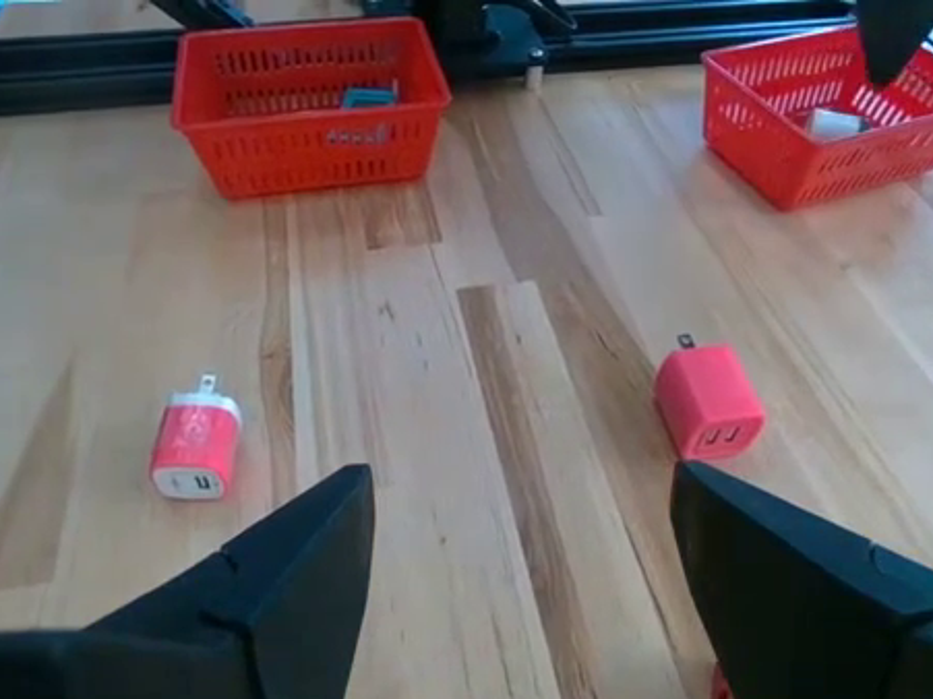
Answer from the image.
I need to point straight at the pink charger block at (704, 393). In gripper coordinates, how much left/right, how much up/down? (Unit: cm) In gripper coordinates, pointing the fingers straight at the pink charger block at (704, 393) calls for a shift of 8.7 centimeters to the right and 5.3 centimeters down.
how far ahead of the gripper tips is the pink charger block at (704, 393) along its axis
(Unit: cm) That'd be 16.7 centimeters.
